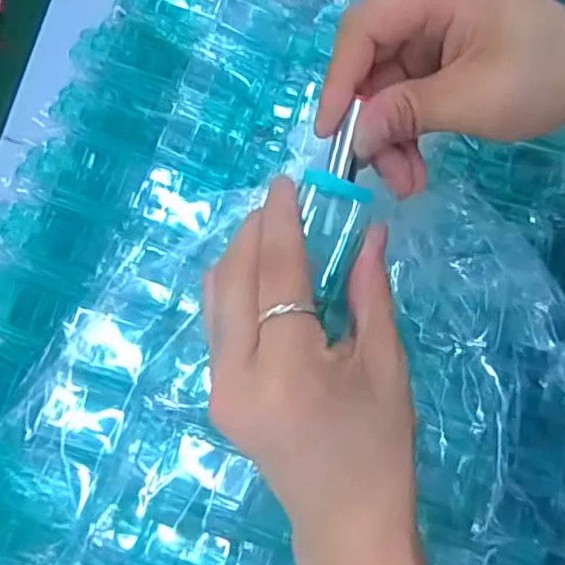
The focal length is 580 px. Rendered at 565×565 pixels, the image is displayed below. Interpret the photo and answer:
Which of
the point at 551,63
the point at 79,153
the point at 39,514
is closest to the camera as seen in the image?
the point at 551,63

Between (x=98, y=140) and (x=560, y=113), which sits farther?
(x=98, y=140)

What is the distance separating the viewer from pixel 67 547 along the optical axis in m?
0.295

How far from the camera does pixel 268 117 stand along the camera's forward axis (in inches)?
13.42

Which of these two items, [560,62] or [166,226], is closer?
[560,62]

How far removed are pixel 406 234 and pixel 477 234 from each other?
0.039 metres

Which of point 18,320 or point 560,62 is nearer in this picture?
point 560,62

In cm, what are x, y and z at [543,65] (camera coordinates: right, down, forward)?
(9.9, -8.2, 21.0)

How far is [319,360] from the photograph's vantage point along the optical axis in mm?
204

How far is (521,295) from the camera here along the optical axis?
1.002ft

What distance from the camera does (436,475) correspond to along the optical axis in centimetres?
31.0

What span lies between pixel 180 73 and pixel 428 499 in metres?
0.279

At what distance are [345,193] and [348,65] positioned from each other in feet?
0.171

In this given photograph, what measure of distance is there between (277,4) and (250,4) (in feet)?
0.056

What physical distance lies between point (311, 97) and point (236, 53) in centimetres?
5.5

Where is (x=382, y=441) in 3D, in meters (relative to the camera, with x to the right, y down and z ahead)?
(0.038, 0.059, 0.221)

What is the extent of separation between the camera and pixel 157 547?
1.010 feet

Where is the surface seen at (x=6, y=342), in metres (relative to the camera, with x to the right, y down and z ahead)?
(-0.149, 0.031, 0.324)

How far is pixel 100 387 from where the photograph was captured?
318mm

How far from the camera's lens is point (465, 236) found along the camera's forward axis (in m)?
0.313

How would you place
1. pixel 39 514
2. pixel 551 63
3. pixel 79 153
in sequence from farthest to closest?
pixel 79 153, pixel 39 514, pixel 551 63

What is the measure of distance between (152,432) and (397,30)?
0.234 m

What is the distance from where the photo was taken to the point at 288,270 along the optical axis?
8.45 inches
